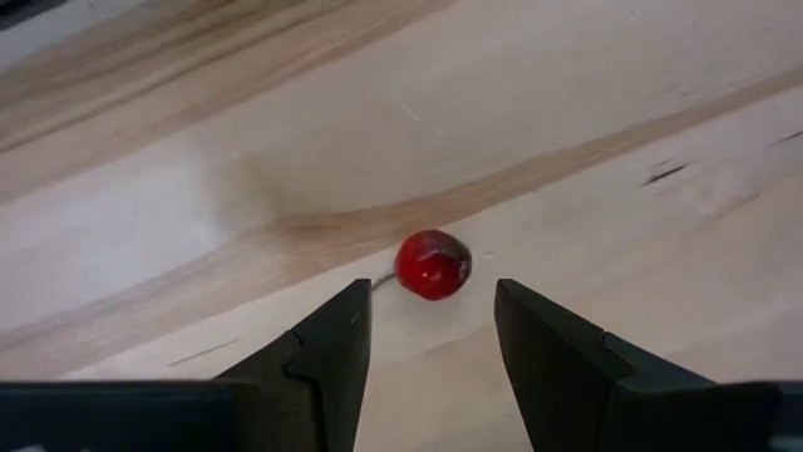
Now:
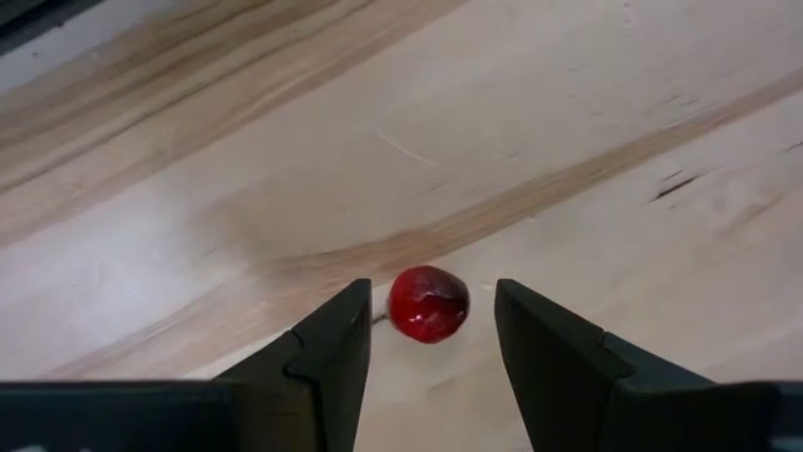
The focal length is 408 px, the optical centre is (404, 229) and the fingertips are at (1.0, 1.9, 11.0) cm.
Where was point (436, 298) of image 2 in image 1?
[443, 256]
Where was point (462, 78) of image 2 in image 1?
[477, 57]
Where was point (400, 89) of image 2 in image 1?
[420, 64]
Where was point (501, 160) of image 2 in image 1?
[508, 136]
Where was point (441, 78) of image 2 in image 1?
[458, 56]
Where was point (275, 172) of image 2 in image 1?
[299, 134]
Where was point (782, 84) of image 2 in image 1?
[772, 82]
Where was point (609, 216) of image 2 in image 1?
[603, 197]
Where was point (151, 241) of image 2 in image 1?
[177, 192]
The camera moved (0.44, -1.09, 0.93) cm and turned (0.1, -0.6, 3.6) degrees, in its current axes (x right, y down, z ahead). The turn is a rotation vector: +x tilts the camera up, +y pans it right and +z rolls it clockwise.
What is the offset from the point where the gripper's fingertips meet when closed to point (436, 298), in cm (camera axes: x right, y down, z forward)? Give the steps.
Same point in image 1: (443, 256)
Lens distortion: small
Corrected for the turn = (443, 256) rotated by (-0.1, 0.6, -3.6) degrees = (449, 254)
Shift in y = 254 − 298 = -44 px
Pixels from centre = 254 − 229 = 25 px
Depth = (focal length × move down − pixels from centre × move ahead) ÷ shift = (408 × (-1.09) − 25 × 0.93) ÷ (-44) = (-444.72 − 23.25) ÷ (-44) = -467.97 ÷ (-44) = 10.6 cm
Right of the camera = (x − centre x) × depth ÷ focal length = (436 − 404) × 10.6 ÷ 408 = 0.8 cm
Down from the camera = (y − centre y) × depth ÷ focal length = (298 − 229) × 10.6 ÷ 408 = 1.8 cm
Offset = (right, down, depth) − fingertips = (0.8, 1.8, 10.6) − (1.0, 1.9, 11.0) = (-0.2, -0.1, -0.4) cm
Between the fingers? yes
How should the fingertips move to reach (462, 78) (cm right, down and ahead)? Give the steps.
Same point in image 1: (477, 57)
Lens distortion: small
Corrected for the turn = (477, 57) rotated by (-0.1, 0.6, -3.6) degrees = (470, 53)
Shift in y = 53 − 78 = -25 px
Pixels from centre = 53 − 229 = -176 px
Depth = (focal length × move down − pixels from centre × move ahead) ÷ shift = (408 × (-1.09) − (-176) × 0.93) ÷ (-25) = (-444.72 − (-163.68)) ÷ (-25) = -281.04 ÷ (-25) = 11.2 cm
Right of the camera = (x − centre x) × depth ÷ focal length = (462 − 404) × 11.2 ÷ 408 = 1.6 cm
Down from the camera = (y − centre y) × depth ÷ focal length = (78 − 229) × 11.2 ÷ 408 = -4.1 cm
Offset = (right, down, depth) − fingertips = (1.6, -4.1, 11.2) − (1.0, 1.9, 11.0) = (0.6, -6.0, 0.2) cm
Between the fingers? no
